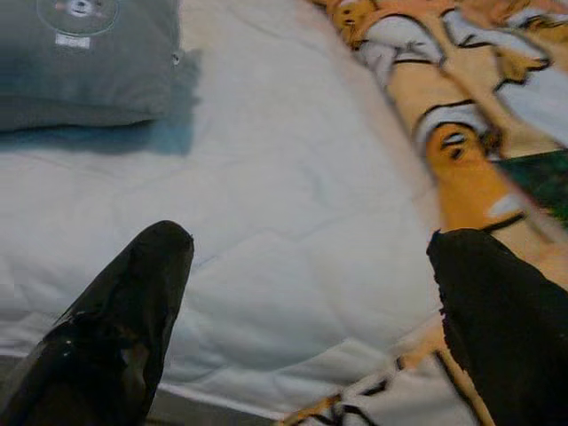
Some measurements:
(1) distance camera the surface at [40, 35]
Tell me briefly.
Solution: The distance between the lens and the surface at [40, 35] is 31.9 centimetres.
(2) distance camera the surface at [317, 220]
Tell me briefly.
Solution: The distance between the lens and the surface at [317, 220] is 33.0 centimetres.
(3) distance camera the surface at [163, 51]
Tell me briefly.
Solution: The distance between the lens and the surface at [163, 51] is 37.5 centimetres.
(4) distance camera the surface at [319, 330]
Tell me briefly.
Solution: The distance between the lens and the surface at [319, 330] is 29.1 centimetres.
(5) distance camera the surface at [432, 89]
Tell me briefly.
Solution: The distance between the lens and the surface at [432, 89] is 37.0 centimetres.
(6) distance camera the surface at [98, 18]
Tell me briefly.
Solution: The distance between the lens and the surface at [98, 18] is 33.8 centimetres.
